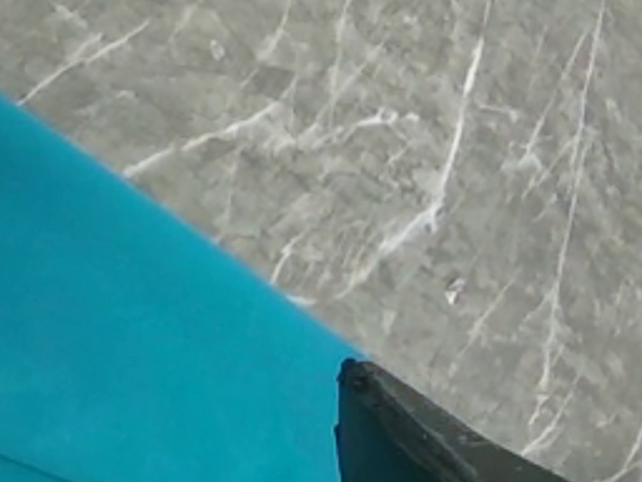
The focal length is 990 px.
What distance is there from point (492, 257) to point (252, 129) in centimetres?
17.1

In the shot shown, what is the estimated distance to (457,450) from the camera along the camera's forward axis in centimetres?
10.8

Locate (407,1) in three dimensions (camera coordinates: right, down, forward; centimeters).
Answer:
(3.8, -10.9, 46.4)

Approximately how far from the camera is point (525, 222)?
20.97 inches

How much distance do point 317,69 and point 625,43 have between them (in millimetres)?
258

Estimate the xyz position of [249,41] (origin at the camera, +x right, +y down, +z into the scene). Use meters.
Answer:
(-0.029, -0.079, 0.394)

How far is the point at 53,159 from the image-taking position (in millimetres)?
320

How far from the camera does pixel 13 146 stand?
0.309 metres

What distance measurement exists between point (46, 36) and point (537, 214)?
0.301m

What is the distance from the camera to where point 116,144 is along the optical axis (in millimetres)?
347

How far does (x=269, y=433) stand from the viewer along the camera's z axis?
15.46 inches

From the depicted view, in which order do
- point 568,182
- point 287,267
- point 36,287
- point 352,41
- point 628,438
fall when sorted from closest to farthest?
1. point 36,287
2. point 287,267
3. point 352,41
4. point 568,182
5. point 628,438

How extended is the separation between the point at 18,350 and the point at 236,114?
132mm

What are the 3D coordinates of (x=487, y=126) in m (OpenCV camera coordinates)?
(0.080, -0.056, 0.509)

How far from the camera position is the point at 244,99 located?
15.41 inches

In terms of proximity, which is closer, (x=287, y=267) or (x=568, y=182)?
(x=287, y=267)

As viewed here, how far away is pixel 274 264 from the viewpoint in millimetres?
403

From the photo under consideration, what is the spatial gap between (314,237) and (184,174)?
0.074 metres

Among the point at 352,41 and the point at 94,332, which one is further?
the point at 352,41

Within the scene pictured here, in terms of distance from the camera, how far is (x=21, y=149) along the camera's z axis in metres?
0.311

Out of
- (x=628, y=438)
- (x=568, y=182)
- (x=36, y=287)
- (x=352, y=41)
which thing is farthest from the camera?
(x=628, y=438)

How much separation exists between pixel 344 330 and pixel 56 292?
150 mm

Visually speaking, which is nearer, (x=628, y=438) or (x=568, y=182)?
(x=568, y=182)
